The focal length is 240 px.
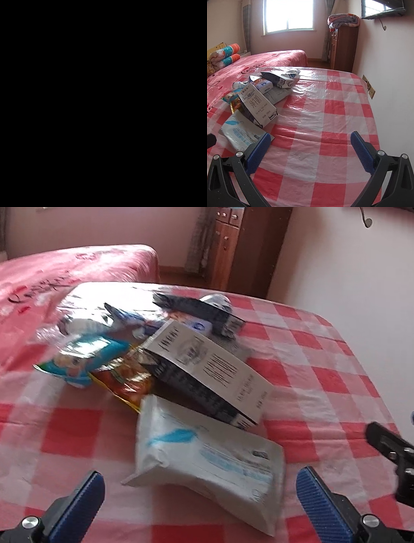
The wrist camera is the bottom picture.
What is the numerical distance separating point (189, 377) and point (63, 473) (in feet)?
0.475

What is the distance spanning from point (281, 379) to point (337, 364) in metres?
0.152

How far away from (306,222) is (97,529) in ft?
5.007

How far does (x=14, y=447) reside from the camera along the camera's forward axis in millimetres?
169

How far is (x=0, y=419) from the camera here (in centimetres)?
18.5

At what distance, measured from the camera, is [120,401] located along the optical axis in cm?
23.8

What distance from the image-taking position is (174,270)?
2.450 m

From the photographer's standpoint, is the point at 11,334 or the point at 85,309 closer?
the point at 85,309

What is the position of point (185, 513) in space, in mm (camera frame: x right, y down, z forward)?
(-17, 109, 165)

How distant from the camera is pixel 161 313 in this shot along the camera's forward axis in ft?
0.975

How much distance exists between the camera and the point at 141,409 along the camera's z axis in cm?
20.4

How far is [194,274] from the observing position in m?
2.449

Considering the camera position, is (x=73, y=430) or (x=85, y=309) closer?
(x=73, y=430)

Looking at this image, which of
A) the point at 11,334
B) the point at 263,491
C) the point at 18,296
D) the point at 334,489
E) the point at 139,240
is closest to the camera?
the point at 263,491

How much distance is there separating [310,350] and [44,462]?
41.9 centimetres

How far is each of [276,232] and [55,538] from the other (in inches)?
66.56

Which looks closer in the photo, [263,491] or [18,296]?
[263,491]

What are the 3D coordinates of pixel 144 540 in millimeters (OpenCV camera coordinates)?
(-47, 122, 142)

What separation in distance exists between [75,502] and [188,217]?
2.666m

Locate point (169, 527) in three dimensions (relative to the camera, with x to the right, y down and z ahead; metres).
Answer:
(-0.028, 0.116, 0.154)

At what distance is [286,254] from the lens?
1.333 m

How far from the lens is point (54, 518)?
0.200ft

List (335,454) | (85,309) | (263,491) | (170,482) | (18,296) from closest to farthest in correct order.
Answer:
(170,482)
(263,491)
(335,454)
(85,309)
(18,296)
